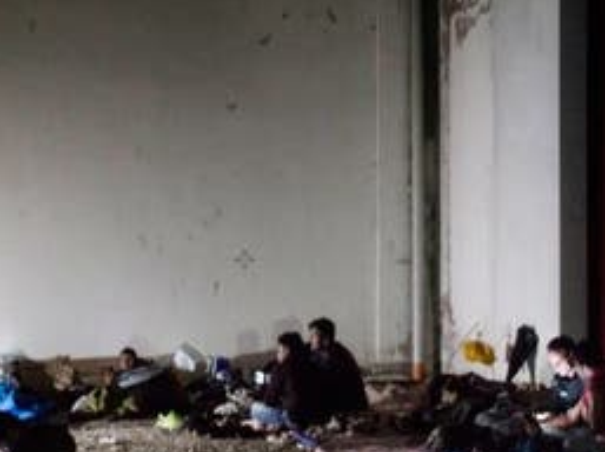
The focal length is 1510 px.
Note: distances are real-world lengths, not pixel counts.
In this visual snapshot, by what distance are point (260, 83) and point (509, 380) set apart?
341cm

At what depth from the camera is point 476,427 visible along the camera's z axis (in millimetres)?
9148

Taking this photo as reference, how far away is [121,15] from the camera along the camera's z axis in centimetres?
1259

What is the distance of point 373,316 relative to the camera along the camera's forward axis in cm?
1336

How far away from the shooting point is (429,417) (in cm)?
1048

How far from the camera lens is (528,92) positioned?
38.9 ft

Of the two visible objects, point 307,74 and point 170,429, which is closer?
point 170,429

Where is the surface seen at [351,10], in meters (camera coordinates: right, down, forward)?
(0.43, -1.88, 13.27)

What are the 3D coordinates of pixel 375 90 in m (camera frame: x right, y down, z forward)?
(0.64, -1.19, 13.34)

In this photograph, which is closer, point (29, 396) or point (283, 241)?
point (29, 396)

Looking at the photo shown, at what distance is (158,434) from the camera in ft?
35.0

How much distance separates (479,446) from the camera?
8.86 m

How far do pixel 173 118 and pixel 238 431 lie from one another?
3.35 m

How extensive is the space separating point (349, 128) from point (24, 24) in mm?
2968

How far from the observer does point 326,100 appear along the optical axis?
13.2 metres

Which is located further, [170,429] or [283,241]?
[283,241]

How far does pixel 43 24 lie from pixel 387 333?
4017mm

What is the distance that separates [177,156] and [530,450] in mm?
5172

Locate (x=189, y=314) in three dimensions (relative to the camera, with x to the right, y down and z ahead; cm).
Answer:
(-96, 75, 1283)

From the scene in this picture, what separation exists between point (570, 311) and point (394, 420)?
1.92m

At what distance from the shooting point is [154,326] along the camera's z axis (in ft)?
41.8
